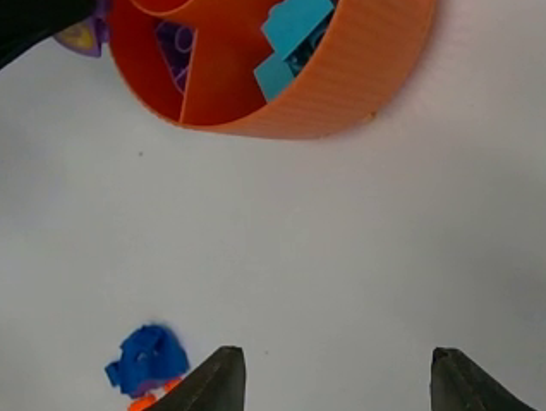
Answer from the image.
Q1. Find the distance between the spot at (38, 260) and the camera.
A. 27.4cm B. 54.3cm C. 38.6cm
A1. B.

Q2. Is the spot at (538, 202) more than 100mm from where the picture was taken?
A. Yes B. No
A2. A.

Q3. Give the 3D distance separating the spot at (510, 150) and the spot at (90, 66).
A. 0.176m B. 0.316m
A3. B.

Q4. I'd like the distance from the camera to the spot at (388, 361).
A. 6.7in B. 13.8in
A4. B.

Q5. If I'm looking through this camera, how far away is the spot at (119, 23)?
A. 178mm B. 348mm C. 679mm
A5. B.

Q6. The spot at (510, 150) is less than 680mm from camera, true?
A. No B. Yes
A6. B.

